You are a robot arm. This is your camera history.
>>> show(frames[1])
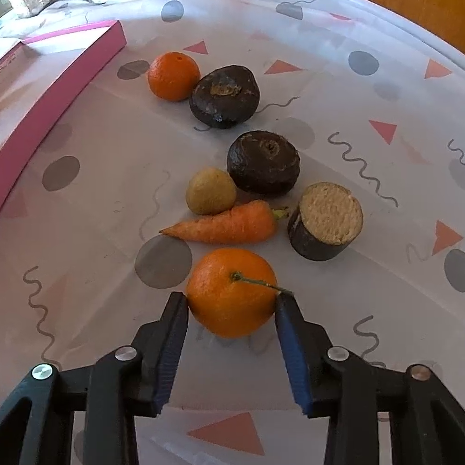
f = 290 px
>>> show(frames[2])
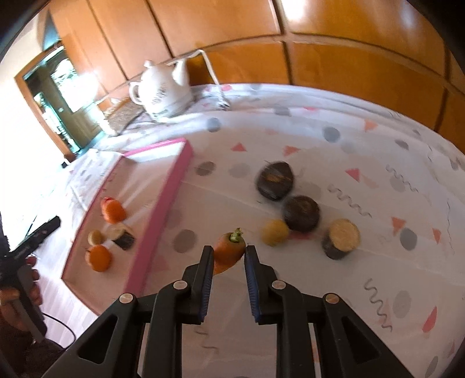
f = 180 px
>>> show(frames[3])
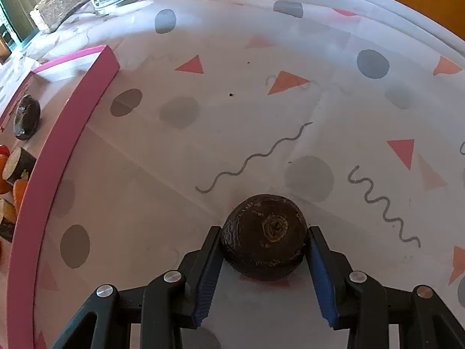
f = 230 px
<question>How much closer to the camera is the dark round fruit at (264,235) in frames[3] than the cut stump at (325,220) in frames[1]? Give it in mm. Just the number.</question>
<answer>27</answer>
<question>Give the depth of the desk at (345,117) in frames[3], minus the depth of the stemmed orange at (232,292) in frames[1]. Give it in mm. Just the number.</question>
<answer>51</answer>
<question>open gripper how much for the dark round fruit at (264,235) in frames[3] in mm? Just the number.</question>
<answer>40</answer>
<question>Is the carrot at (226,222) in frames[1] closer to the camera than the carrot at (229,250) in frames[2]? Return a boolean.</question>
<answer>False</answer>
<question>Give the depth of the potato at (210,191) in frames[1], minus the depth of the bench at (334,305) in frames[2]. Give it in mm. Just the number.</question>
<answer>91</answer>
